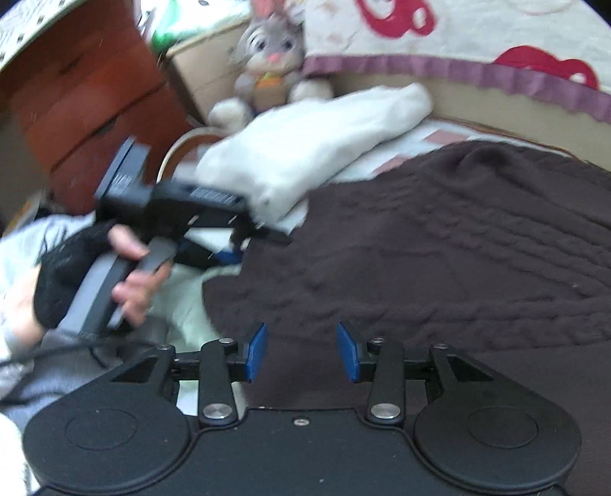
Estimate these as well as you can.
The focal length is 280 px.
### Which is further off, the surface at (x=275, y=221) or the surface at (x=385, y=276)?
the surface at (x=275, y=221)

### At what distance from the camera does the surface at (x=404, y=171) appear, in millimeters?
328 mm

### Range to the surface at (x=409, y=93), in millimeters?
432 mm

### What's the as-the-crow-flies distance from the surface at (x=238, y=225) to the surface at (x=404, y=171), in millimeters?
225 mm

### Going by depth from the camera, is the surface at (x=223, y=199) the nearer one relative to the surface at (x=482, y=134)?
yes

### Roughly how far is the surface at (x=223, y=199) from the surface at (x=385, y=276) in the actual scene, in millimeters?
153 mm

